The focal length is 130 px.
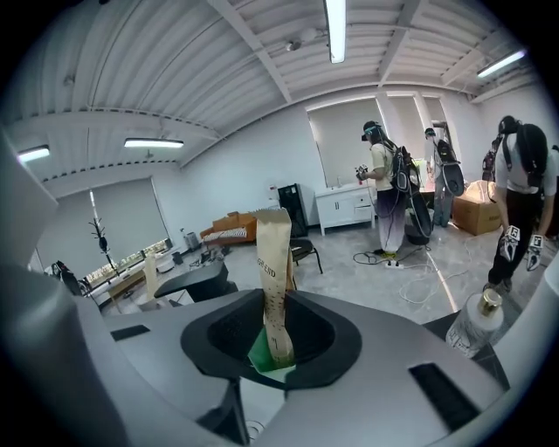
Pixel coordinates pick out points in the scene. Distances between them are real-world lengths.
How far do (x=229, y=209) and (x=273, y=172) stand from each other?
155.4 cm

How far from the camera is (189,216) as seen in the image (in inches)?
149.22

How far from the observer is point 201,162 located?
3243mm

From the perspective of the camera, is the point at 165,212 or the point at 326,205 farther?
the point at 165,212

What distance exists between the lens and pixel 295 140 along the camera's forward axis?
2.451m

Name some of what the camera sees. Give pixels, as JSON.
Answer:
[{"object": "toothbrush", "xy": [272, 279]}]

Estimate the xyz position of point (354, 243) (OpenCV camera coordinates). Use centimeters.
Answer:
(116.0, 27.0, 181.8)

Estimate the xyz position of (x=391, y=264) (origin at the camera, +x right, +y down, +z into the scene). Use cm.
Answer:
(119.5, 41.5, 109.4)

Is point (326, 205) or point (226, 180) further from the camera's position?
point (226, 180)

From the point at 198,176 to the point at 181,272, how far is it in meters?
2.652

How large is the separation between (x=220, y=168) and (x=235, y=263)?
243.2 cm

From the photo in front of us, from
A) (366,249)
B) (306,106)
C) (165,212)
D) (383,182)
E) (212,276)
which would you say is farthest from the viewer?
(165,212)

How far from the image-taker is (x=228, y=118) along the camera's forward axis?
7.574 feet

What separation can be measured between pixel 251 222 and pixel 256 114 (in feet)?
7.719

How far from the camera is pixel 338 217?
220.3 cm

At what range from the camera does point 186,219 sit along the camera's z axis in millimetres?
3678

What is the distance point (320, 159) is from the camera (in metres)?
2.486

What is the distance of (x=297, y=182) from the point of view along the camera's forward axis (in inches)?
106.76
